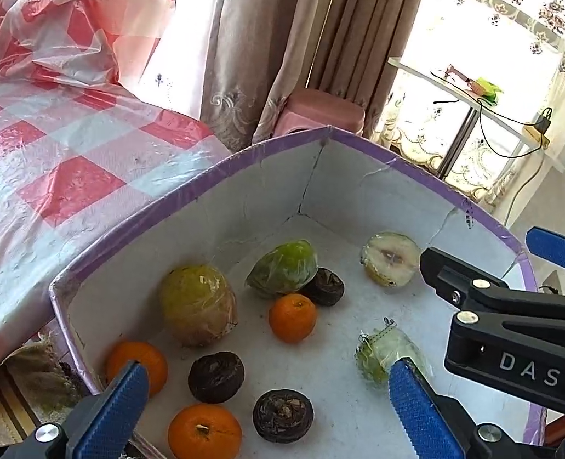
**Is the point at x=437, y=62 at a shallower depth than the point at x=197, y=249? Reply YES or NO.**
NO.

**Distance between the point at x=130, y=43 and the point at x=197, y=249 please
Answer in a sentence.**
As the crow flies, the point at x=130, y=43 to the point at x=197, y=249 is 10.9 in.

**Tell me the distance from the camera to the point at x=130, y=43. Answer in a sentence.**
The camera's distance to the point at x=130, y=43 comes out to 12.9 in.

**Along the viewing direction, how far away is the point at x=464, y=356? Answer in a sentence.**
The camera sees the point at x=464, y=356 at a depth of 3.6 in.

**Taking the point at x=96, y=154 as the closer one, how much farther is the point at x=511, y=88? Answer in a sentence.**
The extra depth of the point at x=511, y=88 over the point at x=96, y=154 is 40.4 in.

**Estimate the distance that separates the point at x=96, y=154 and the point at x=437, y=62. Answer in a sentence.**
The Euclidean distance from the point at x=96, y=154 to the point at x=437, y=62 measures 64.3 in.

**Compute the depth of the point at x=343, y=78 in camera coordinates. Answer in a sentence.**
The distance from the camera to the point at x=343, y=78 is 54.9 in.

